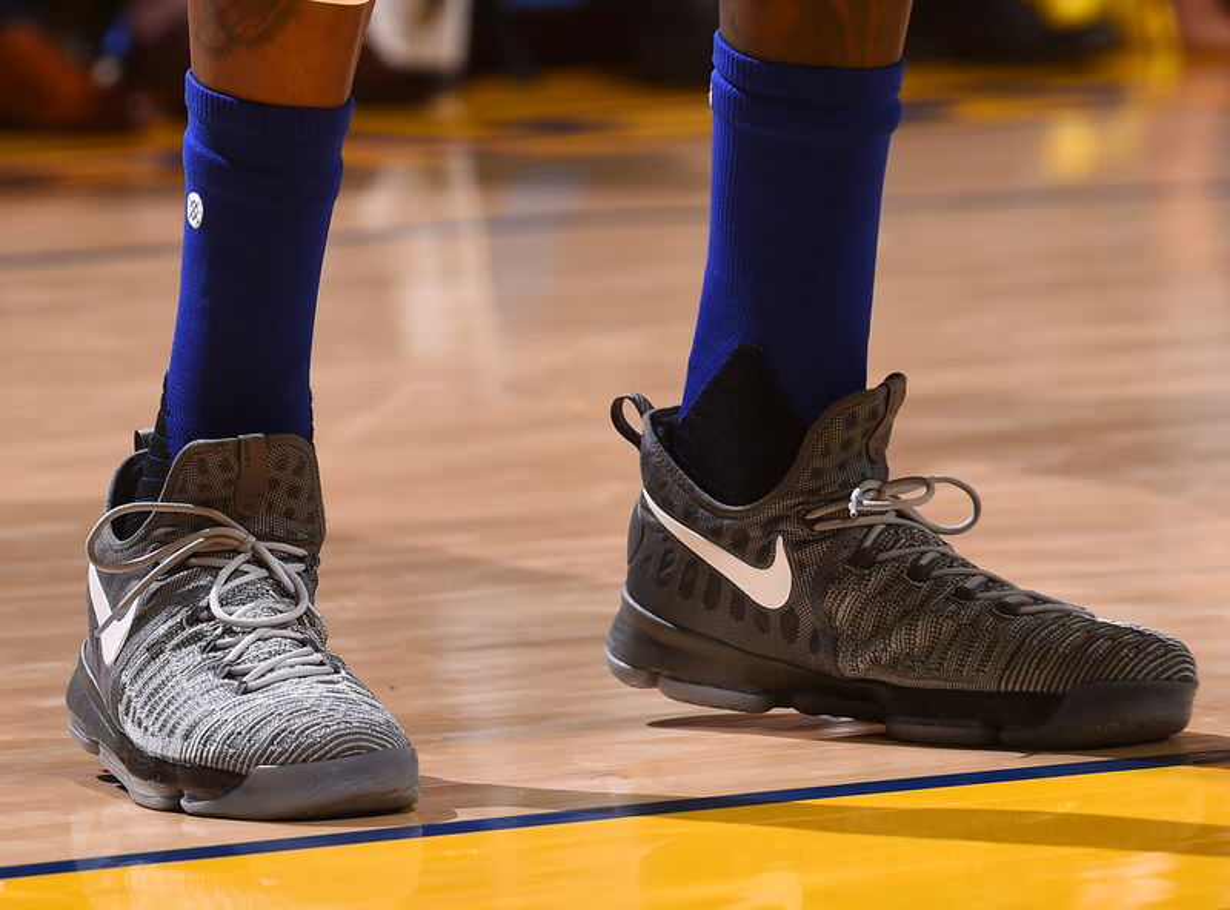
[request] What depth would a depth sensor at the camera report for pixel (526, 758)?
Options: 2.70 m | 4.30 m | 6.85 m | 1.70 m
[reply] 1.70 m
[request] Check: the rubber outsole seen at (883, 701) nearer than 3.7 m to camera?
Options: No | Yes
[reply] Yes
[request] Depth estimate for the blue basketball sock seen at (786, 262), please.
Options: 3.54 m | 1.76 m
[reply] 1.76 m
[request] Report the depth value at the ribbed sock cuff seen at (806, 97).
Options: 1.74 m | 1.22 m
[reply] 1.74 m
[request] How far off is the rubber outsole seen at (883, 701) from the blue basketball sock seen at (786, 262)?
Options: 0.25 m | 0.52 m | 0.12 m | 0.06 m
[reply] 0.25 m
